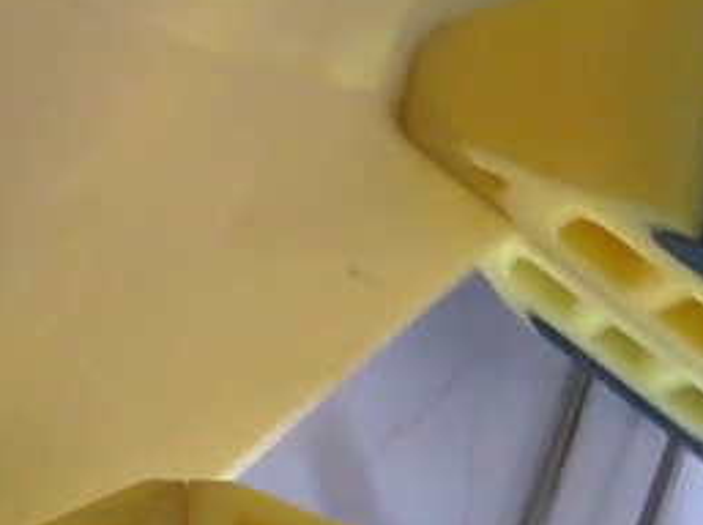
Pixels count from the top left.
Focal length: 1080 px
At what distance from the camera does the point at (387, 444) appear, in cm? 19.2 centimetres
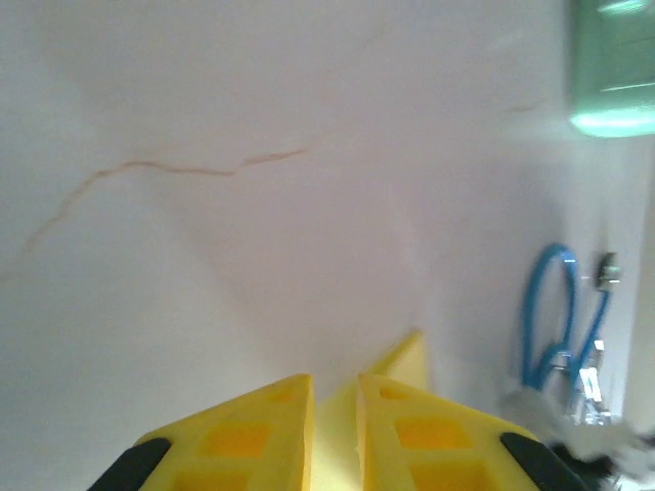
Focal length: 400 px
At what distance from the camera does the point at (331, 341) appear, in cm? 16.8 centimetres
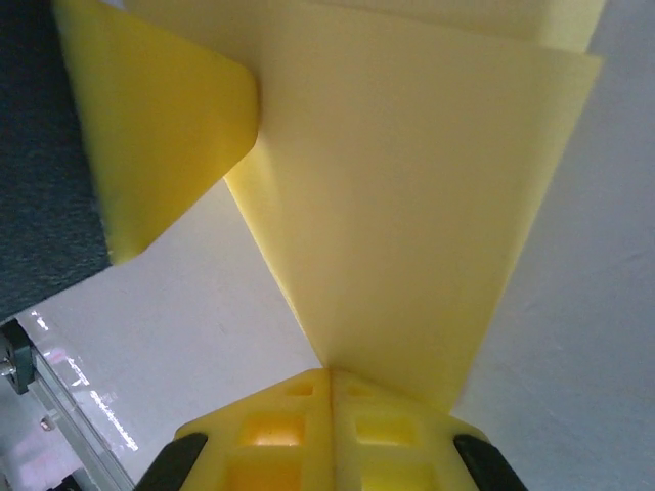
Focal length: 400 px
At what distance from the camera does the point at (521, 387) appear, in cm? 6.7 centimetres
